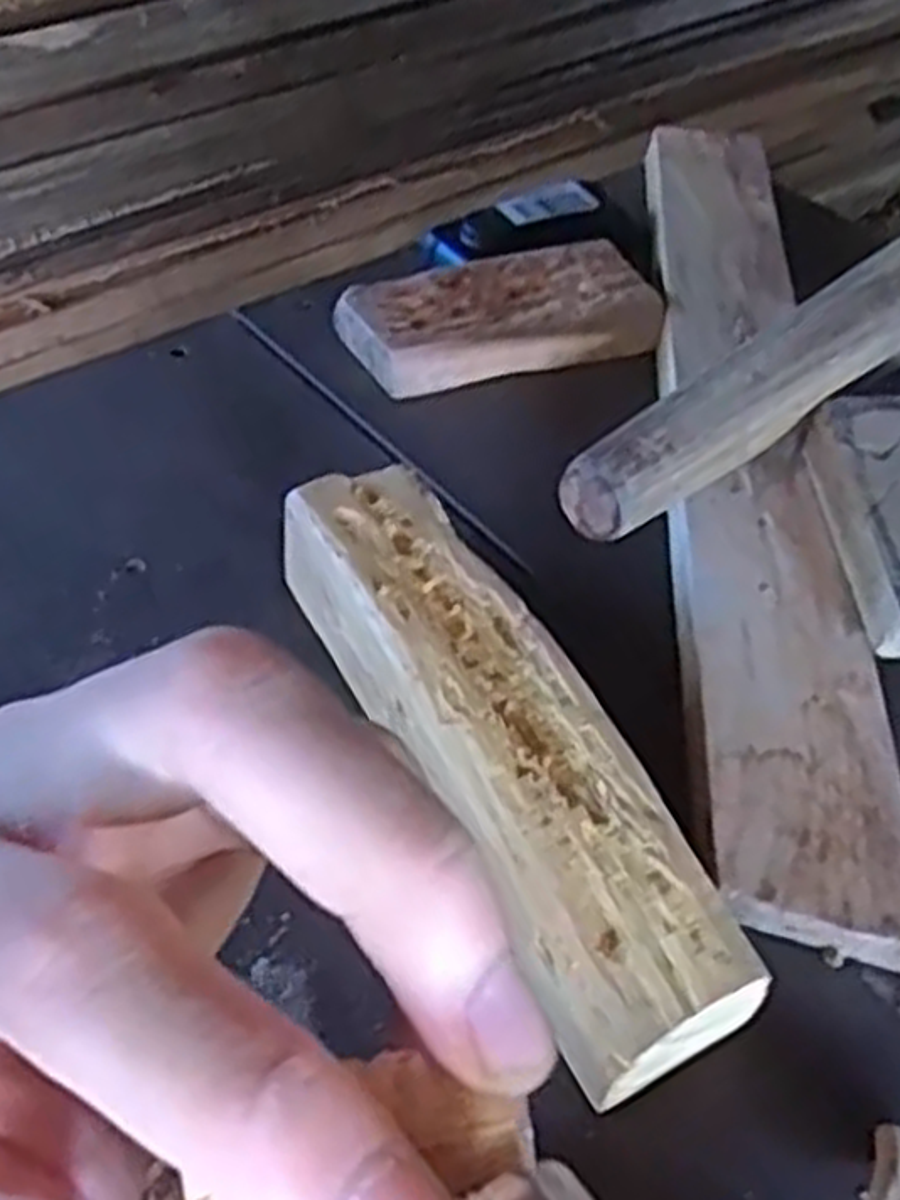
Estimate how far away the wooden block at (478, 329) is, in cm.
53.5
